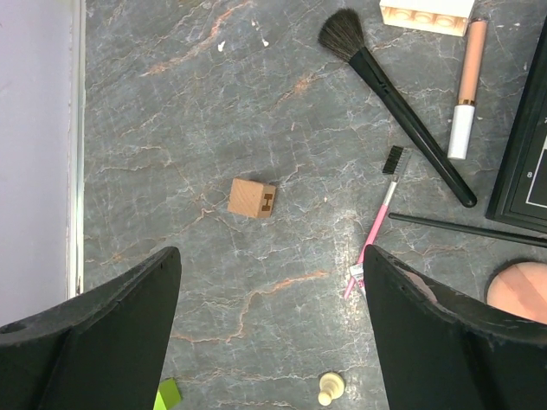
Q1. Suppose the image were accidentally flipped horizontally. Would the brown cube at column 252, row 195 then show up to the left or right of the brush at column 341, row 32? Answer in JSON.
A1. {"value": "right"}

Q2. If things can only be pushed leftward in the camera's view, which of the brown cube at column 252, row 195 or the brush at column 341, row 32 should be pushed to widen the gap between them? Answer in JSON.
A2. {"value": "the brown cube"}

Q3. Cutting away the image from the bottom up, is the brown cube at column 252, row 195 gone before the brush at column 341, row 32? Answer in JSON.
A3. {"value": "yes"}

